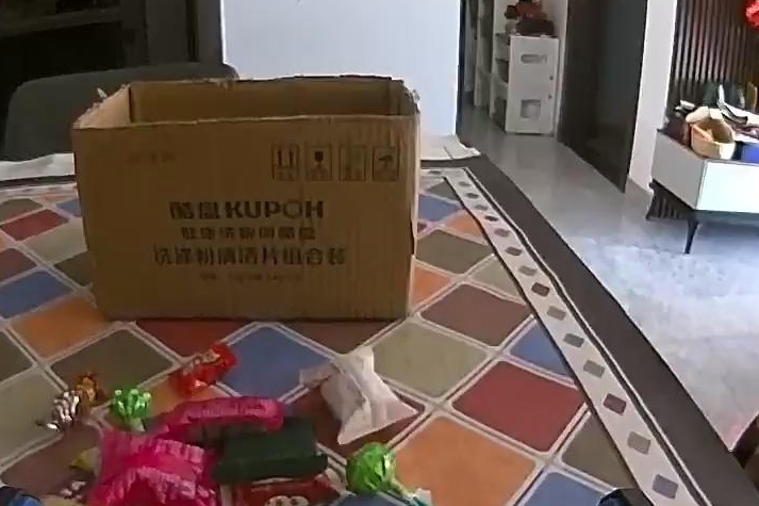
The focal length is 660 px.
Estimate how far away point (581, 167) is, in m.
3.156
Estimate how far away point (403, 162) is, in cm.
40.7
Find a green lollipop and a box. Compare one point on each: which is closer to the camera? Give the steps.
Green lollipop: pixel (373, 471), depth: about 31.1 cm
Box: pixel (248, 213), depth: about 42.7 cm
Compare the depths: 31.1 < 42.7
Closer: green lollipop
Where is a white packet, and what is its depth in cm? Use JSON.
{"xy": [362, 394], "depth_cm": 35.6}
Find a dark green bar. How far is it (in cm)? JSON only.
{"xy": [269, 455], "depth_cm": 29.9}
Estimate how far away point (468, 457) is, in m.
0.345
